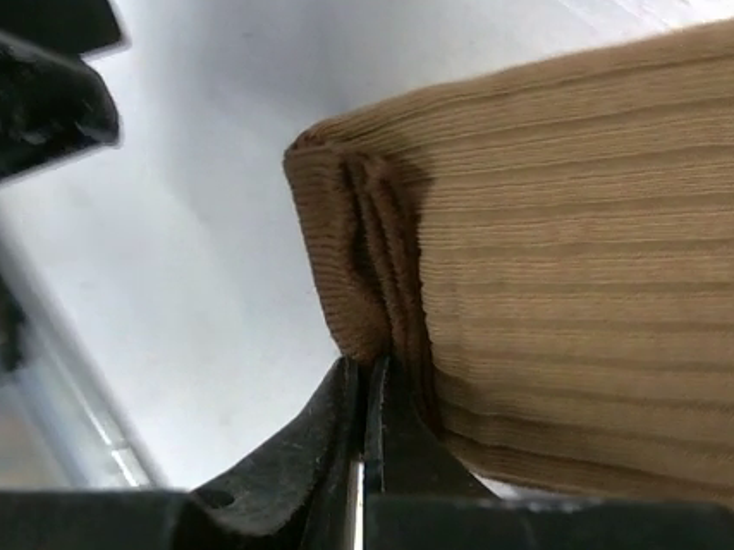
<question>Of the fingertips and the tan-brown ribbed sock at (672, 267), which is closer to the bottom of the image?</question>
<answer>The fingertips are closer to the bottom edge than the tan-brown ribbed sock at (672, 267).</answer>
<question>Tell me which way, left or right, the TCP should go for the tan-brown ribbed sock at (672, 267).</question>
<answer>The tan-brown ribbed sock at (672, 267)? right.</answer>
